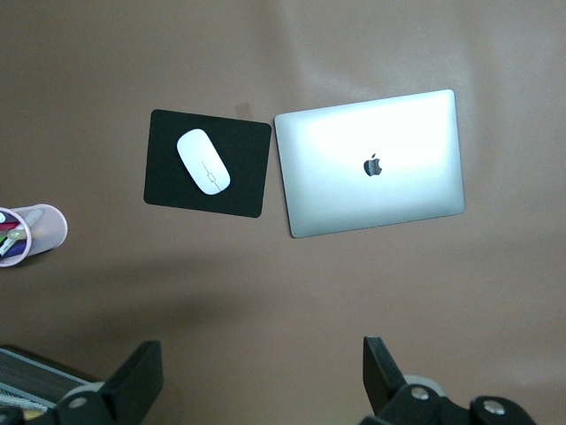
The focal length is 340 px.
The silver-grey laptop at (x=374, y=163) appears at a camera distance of 581 millimeters.
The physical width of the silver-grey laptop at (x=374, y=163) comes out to 211 millimeters.
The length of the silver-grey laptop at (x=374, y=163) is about 300 millimeters.
